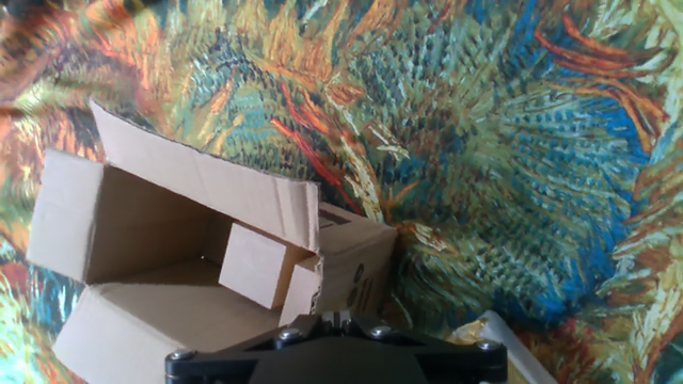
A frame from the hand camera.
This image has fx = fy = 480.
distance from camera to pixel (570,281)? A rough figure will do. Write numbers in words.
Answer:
three hundred sixty-six millimetres
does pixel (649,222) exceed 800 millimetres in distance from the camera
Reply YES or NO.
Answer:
NO
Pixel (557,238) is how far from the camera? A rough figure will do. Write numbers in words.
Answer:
three hundred seventy millimetres
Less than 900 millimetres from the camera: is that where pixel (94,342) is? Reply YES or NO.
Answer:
YES
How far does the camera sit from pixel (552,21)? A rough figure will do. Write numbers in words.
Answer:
three hundred seventy-one millimetres
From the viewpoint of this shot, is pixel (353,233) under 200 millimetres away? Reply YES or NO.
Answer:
NO
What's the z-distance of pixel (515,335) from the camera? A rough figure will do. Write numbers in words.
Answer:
three hundred eighty-one millimetres
